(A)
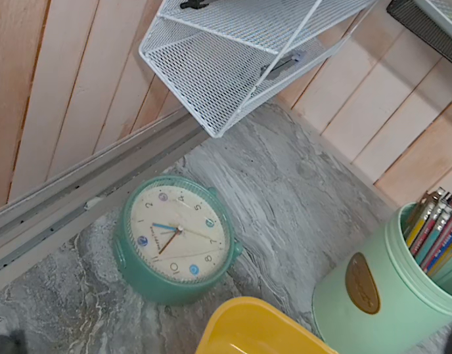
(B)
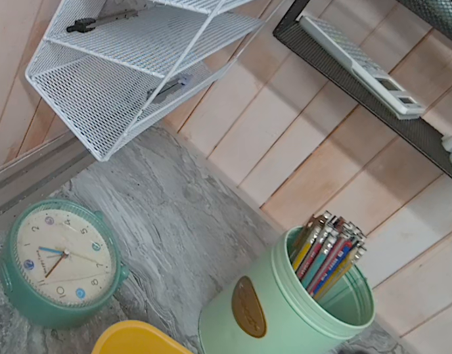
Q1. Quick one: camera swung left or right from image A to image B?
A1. Right.

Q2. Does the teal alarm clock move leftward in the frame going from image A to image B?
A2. Yes.

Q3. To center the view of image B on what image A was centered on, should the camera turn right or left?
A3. Left.

